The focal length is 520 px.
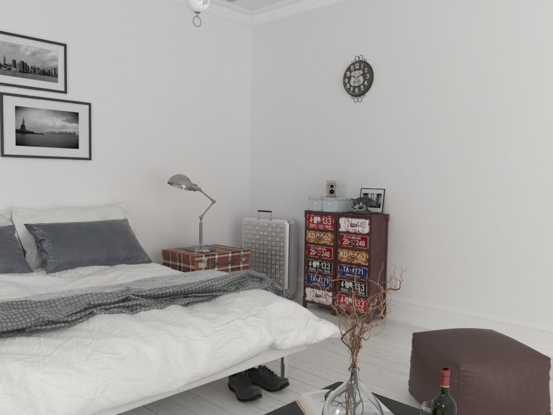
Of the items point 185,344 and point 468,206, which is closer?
point 185,344

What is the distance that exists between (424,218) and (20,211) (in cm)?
322

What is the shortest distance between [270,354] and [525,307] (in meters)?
2.07

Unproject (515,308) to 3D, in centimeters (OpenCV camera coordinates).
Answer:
(178, 75, 384)

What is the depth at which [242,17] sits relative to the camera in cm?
558

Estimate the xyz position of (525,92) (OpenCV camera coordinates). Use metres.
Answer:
(1.80, -0.83, 3.75)

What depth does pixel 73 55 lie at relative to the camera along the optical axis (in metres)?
4.30

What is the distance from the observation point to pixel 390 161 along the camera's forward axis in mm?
4546

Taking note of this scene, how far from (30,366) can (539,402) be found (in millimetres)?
2309

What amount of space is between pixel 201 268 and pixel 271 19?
276cm

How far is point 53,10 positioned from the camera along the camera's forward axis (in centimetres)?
416

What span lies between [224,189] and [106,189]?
136 centimetres

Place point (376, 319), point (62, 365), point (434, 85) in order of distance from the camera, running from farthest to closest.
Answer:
point (376, 319) → point (434, 85) → point (62, 365)

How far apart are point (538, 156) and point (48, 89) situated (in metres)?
3.78

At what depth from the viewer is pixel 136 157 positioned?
4766 millimetres

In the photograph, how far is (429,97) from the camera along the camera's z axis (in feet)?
14.0

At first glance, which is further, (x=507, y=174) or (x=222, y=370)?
(x=507, y=174)

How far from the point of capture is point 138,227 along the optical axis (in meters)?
4.82

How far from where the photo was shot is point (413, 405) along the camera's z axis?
283cm

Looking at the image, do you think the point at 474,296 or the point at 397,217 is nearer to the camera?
the point at 474,296

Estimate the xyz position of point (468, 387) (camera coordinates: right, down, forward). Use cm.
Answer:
(92, 86, 246)

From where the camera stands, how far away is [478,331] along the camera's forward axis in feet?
9.15

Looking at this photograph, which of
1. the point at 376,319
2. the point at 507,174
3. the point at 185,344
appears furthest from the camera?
the point at 376,319
